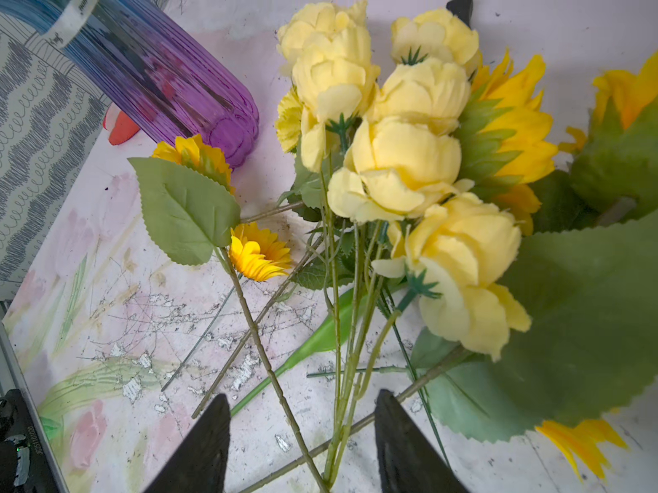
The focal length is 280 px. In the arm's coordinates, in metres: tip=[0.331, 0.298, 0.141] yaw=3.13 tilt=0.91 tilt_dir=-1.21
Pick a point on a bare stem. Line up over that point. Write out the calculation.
Bare stem: pixel (222, 253)
Where the gripper would land: (365, 387)
Gap right in the picture: about -0.107 m
Gap up in the picture: about 0.092 m
Picture right, in the arm's axes = (cos(yaw), sin(yaw)) = (cos(3.13), sin(3.13)) = (-1.000, 0.012)
Picture up, in the arm's axes = (-sin(yaw), cos(yaw)) = (-0.012, -1.000)
Move = gap right * picture right + gap up * picture up = -0.107 * (-1.000, 0.012) + 0.092 * (-0.012, -1.000) = (0.106, -0.093) m
Goal = tip + move = (0.331, 0.298) + (0.106, -0.093) = (0.437, 0.205) m
Length of the move = sqrt(0.106^2 + (-0.093)^2) = 0.141 m
Lined up already (within 0.02 m)? 0.141 >= 0.02, so no
